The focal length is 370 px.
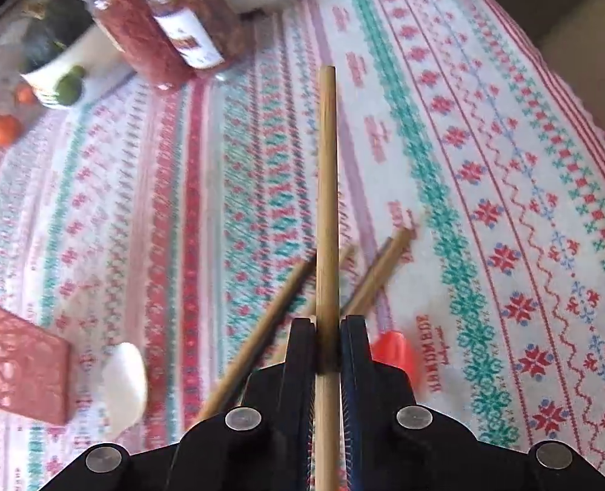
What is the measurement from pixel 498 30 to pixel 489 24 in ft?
0.035

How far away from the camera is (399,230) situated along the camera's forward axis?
24.6 centimetres

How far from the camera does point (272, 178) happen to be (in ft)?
0.985

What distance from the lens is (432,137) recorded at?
26.6cm

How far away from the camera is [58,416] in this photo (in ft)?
0.875

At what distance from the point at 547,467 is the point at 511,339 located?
14.7 cm

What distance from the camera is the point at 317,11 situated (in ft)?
1.209

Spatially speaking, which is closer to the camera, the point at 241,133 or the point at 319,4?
the point at 241,133

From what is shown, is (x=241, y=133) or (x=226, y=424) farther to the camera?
(x=241, y=133)

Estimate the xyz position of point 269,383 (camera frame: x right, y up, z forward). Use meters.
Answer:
(-0.007, -0.030, 0.095)

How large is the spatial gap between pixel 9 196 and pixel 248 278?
347 millimetres

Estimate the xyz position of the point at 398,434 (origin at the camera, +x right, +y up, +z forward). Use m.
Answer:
(0.017, -0.035, 0.075)

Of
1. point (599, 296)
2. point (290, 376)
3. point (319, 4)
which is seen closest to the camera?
point (290, 376)

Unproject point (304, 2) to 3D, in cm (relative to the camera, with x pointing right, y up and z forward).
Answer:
(-0.1, 23.3, 38.4)

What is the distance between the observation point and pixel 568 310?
18.9 centimetres

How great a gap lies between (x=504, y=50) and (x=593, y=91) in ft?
1.467

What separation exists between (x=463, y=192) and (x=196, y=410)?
0.198 metres

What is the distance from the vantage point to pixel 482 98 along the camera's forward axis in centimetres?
26.3

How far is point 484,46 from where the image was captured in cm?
28.3

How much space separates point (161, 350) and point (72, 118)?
320mm

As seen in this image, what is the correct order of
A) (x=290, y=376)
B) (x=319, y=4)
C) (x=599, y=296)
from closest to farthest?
(x=290, y=376), (x=599, y=296), (x=319, y=4)

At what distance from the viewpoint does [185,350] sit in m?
0.264
